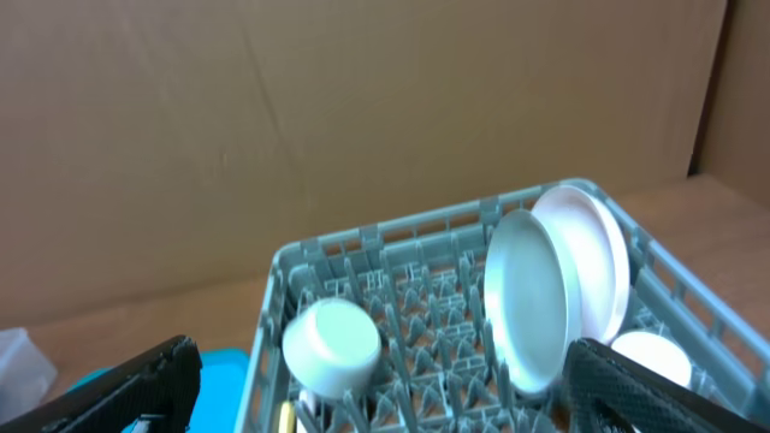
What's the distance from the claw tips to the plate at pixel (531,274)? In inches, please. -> It measures 14.3 inches.
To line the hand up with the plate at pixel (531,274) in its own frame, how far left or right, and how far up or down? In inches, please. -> The gripper should go 6.3 inches to the right and 6.4 inches down.
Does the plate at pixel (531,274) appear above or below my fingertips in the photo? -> The plate at pixel (531,274) appears above the fingertips in the photo.
